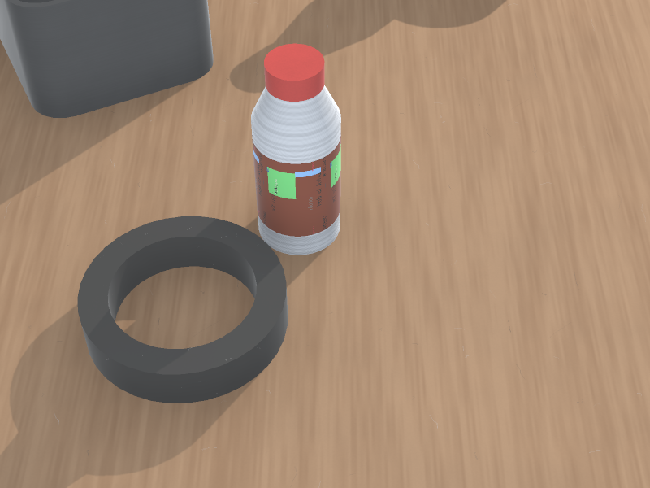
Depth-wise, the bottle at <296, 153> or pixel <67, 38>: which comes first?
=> The bottle at <296, 153> is closer.
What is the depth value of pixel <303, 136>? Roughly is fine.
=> Approximately 0.54 m.
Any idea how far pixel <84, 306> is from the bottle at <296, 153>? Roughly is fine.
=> 0.13 m or so.
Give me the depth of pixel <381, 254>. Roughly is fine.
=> Looks like 0.60 m.
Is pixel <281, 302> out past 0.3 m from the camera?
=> Yes
